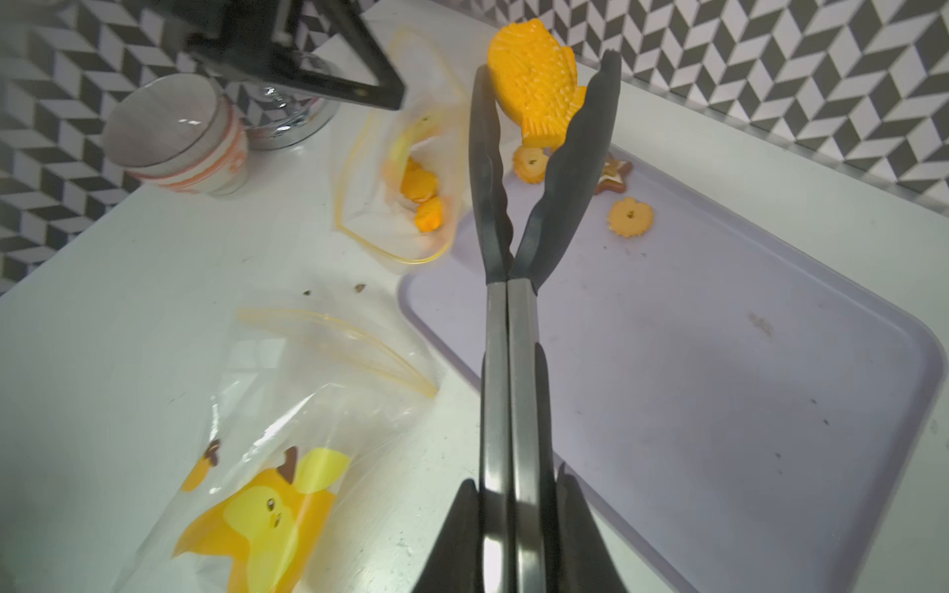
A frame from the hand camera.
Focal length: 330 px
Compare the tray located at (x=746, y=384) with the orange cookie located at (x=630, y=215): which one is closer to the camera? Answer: tray
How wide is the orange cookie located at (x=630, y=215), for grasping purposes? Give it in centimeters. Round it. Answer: 4
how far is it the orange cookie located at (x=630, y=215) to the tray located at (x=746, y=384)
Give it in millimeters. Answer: 167
